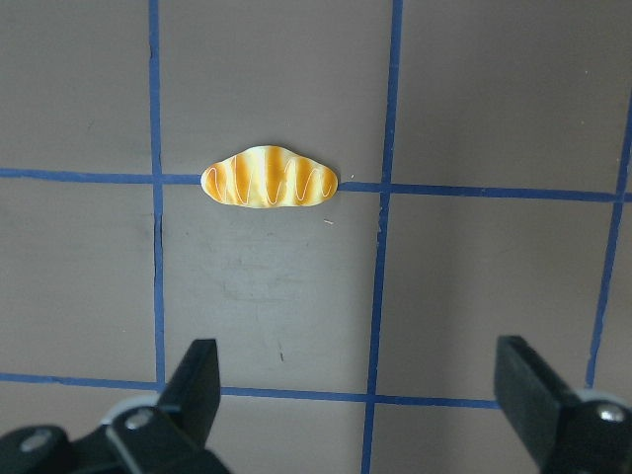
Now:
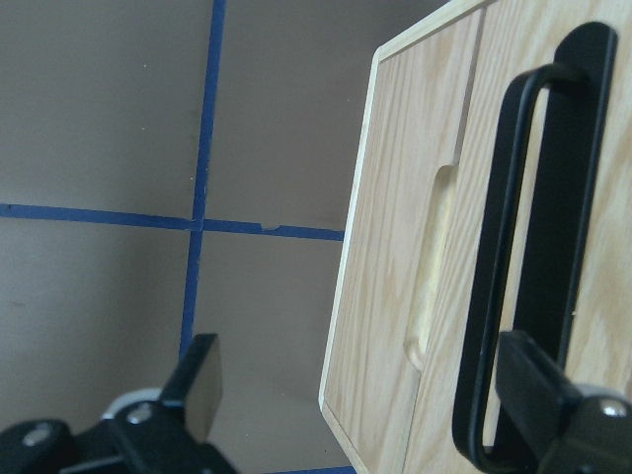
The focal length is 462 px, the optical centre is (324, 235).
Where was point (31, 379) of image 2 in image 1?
[490, 317]
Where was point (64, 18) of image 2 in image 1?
[529, 44]
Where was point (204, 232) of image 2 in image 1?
[624, 204]
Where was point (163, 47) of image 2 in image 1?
[601, 56]
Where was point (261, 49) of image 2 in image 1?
out of view
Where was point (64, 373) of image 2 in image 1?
[513, 314]
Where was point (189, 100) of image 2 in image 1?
[619, 96]
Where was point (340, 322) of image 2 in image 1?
out of view
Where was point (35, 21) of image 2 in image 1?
[509, 50]
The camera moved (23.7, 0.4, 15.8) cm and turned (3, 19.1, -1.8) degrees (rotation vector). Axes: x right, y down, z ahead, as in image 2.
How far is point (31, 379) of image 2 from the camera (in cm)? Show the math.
Match in image 1: (490, 317)
Lens distortion: small
Corrected for the turn = (490, 317) rotated by (-3, -19.1, 1.8) degrees = (327, 339)
Shift in x = 327 - 31 = 296 px
Pixels from centre = 327 - 324 = 3 px
Depth = (focal length * move right - pixels from centre * move ahead) / shift = (462 * 23.7 - 3 * 15.8) / 296 = (10949.4 - 47.4) / 296 = 10902 / 296 = 36.8 cm
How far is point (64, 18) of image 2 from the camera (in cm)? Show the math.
Match in image 1: (529, 44)
Lens distortion: small
Corrected for the turn = (529, 44) rotated by (-3, -19.1, 1.8) degrees = (366, 90)
Shift in x = 366 - 64 = 302 px
Pixels from centre = 366 - 324 = 42 px
Depth = (focal length * move right - pixels from centre * move ahead) / shift = (462 * 23.7 - 42 * 15.8) / 302 = (10949.4 - 663.6) / 302 = 10285.8 / 302 = 34.1 cm
